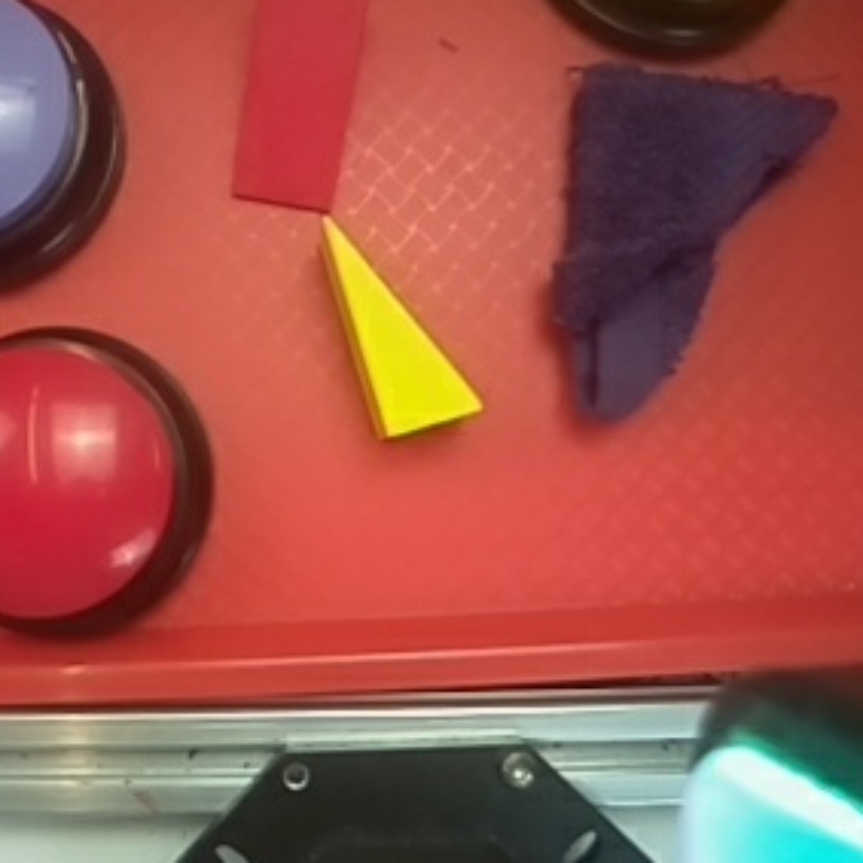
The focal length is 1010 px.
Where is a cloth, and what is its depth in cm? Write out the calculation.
Pixel: (663, 218)
Opposite edges: (676, 366), (707, 78)
Apparent span = √((707 − 676)² + (366 − 78)²) = 290 px
True span ≈ 8.5 cm
Distance = focal length × true span / apparent span = 1010 × 8.5 / 290 = 29.6 cm
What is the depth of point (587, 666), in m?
0.284
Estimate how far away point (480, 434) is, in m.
0.294
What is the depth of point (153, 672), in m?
0.282
